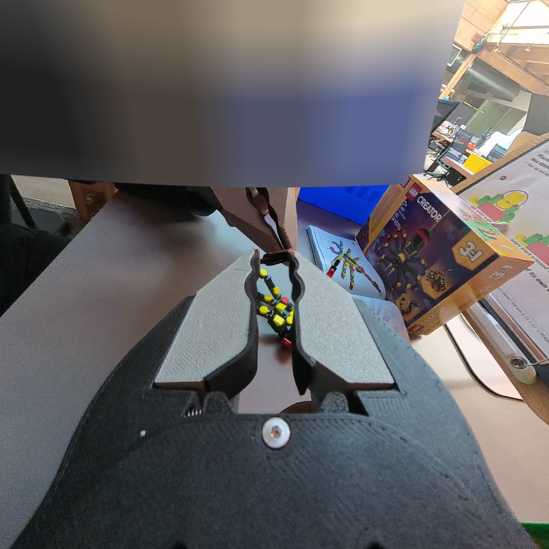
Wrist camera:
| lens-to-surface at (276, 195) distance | 16 cm. |
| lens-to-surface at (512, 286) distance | 27 cm. |
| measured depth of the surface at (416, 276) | 29 cm. |
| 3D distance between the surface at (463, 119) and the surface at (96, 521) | 698 cm. |
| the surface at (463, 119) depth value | 478 cm. |
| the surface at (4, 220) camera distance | 44 cm. |
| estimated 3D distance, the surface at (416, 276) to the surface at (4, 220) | 72 cm. |
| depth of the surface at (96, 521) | 4 cm. |
